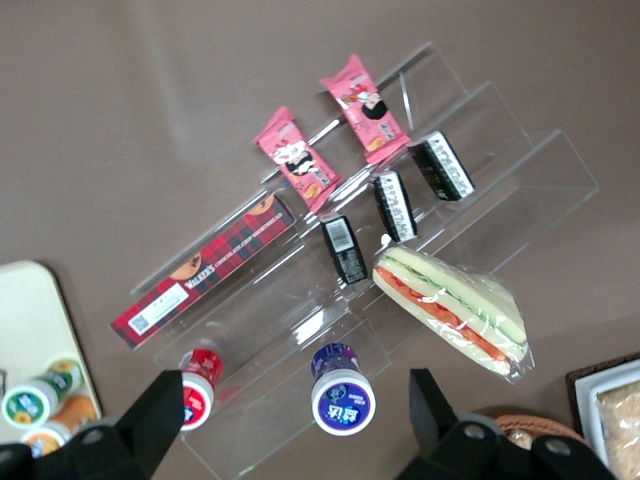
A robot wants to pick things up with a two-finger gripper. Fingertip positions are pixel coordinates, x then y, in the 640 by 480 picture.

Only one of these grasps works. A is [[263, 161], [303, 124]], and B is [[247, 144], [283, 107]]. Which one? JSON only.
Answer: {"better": "A", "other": "off_balance"}

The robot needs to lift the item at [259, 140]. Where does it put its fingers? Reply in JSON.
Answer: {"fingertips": [[269, 166], [310, 140]]}

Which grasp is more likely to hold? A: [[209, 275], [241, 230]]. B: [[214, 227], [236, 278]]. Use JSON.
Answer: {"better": "B", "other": "too_narrow"}

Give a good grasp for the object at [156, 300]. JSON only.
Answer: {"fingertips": [[190, 245], [225, 287]]}

